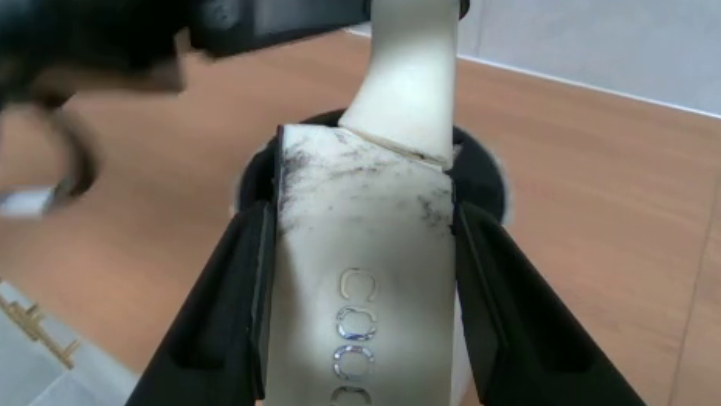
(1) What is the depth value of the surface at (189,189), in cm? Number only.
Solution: 58.7
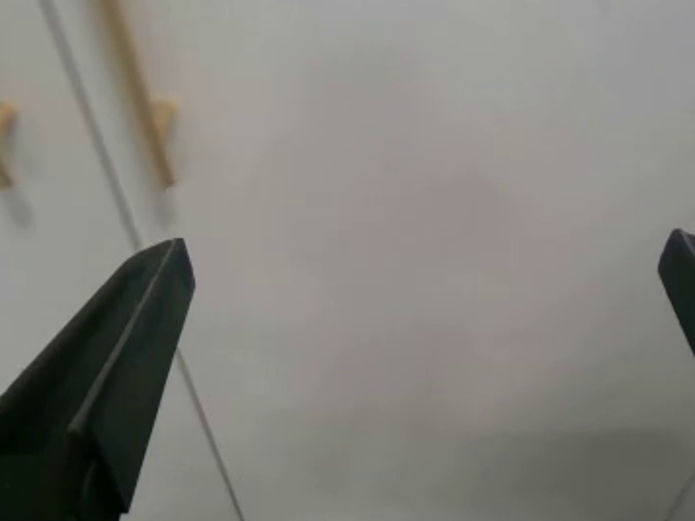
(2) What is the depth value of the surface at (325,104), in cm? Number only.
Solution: 28.3
